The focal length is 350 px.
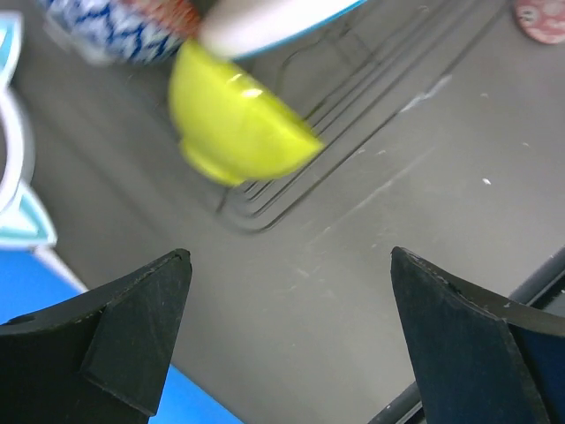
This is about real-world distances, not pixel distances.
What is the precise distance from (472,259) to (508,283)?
0.178 ft

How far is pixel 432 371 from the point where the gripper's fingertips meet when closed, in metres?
0.069

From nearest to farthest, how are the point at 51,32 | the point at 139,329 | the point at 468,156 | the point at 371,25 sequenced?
the point at 139,329, the point at 51,32, the point at 371,25, the point at 468,156

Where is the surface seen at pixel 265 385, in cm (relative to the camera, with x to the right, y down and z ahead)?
(-2.1, 16.4, 32.6)

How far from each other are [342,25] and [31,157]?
29.3 centimetres

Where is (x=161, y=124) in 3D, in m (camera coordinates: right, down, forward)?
(-0.108, -0.077, 0.298)

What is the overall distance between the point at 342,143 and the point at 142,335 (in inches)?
10.46

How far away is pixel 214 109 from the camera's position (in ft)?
0.623

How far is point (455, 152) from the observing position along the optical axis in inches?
13.88

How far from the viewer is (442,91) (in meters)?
0.347

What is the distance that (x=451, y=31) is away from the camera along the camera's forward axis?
0.346 meters

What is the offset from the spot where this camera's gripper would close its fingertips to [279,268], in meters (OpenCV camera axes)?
(-0.008, 0.033, 0.175)

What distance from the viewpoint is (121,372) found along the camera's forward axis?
92 mm

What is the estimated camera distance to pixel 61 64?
0.922 ft

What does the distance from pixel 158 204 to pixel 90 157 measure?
67 millimetres

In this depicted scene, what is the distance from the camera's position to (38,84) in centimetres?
27.9

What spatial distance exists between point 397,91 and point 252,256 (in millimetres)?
214

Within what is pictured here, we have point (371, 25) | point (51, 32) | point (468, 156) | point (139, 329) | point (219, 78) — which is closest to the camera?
point (139, 329)

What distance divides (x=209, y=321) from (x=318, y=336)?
105 millimetres

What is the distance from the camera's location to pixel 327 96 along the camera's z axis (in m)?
0.325

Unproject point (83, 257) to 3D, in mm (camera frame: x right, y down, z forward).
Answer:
(-173, 38, 291)

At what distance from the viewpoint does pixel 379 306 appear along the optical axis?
34.5cm

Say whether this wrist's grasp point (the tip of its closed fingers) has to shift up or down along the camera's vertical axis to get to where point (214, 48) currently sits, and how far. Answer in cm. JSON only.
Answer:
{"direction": "up", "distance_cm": 10.9}

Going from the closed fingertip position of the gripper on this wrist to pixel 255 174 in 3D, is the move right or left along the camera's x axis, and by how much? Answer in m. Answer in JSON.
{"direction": "left", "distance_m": 0.021}

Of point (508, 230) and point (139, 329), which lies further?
point (508, 230)

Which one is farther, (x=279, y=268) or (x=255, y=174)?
(x=279, y=268)

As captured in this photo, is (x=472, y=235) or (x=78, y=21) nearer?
(x=78, y=21)
